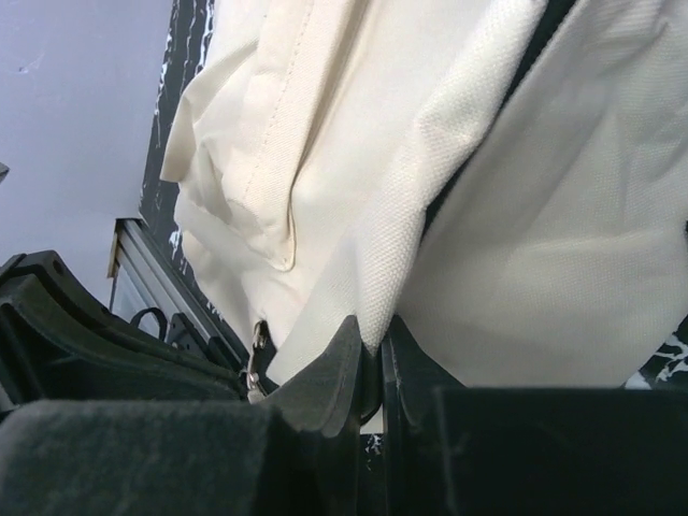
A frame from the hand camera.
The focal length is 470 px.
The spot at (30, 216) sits 596 mm from the camera.
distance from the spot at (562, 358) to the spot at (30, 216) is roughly 634 mm
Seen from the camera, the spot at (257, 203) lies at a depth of 278 mm.
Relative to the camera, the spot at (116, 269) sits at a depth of 700 mm.
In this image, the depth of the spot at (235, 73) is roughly 295 mm.
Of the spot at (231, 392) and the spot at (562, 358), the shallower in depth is the spot at (562, 358).
